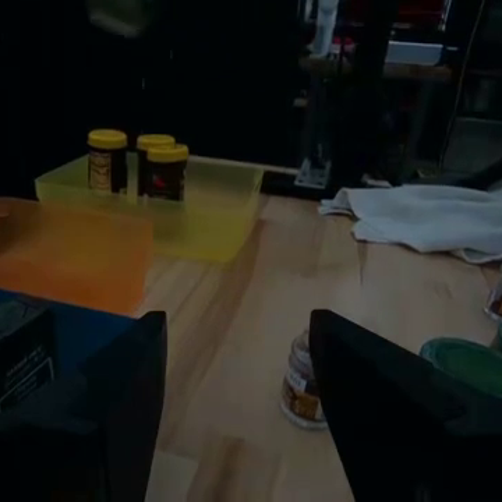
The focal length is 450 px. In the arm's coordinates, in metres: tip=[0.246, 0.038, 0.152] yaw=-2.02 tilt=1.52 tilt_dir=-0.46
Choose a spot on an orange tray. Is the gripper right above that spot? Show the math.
Orange tray: at (31, 251)
Going straight down, the gripper lands: below the picture
Offset right in the picture ≈ -0.187 m
Offset up in the picture ≈ 0.366 m
Picture right, in the arm's axes = (cos(yaw), sin(yaw)) = (cos(-2.02), sin(-2.02)) = (-0.434, -0.901)
Picture up, in the arm's axes = (-sin(yaw), cos(yaw)) = (0.901, -0.434)
Move = offset right · picture right + offset up · picture up = -0.187 · (-0.434, -0.901) + 0.366 · (0.901, -0.434) = (0.411, 0.010) m
New position = tip + move = (0.246, 0.038) + (0.411, 0.010) = (0.657, 0.048) m
Distance to move = √(0.411² + 0.010²) = 0.411 m
Lined up (within 0.02 m)? 0.411 ≥ 0.02, so no
